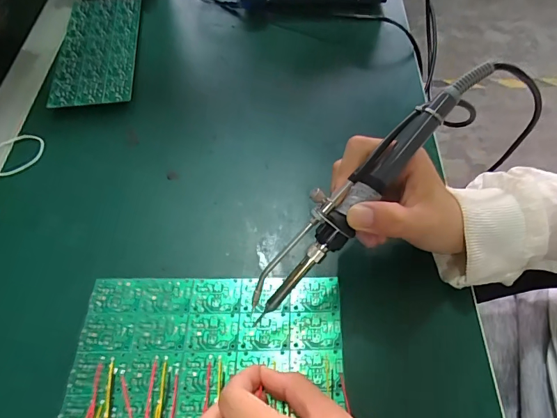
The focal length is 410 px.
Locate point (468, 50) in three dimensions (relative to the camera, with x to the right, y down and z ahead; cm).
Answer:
(70.5, -58.7, 147.2)

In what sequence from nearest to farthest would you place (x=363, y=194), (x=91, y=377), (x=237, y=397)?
1. (x=237, y=397)
2. (x=363, y=194)
3. (x=91, y=377)

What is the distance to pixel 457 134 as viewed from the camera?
4.188 feet

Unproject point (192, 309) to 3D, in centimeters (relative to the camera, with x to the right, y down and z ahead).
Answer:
(-5.9, 7.0, 29.0)

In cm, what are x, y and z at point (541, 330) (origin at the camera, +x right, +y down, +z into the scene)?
(24.9, 11.5, 37.1)

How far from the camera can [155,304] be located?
0.960 feet

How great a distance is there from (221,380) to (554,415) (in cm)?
29.8

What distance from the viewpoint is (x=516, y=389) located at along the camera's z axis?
1.235 ft

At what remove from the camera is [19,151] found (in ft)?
1.290

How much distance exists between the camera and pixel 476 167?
1.228m

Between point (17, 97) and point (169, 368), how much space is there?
341mm

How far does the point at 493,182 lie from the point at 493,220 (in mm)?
47

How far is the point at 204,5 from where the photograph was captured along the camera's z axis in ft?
1.644

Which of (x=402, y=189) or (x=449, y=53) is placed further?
(x=449, y=53)

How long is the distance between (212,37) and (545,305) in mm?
455

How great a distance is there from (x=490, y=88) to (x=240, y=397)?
4.867 feet

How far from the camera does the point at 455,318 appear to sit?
290 mm

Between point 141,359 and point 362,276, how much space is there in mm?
169

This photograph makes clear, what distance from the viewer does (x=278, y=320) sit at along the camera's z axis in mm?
284

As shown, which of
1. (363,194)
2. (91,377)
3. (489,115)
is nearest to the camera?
(363,194)

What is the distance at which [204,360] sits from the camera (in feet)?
0.889

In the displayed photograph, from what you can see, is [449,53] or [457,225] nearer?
[457,225]

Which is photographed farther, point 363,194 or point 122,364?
point 122,364
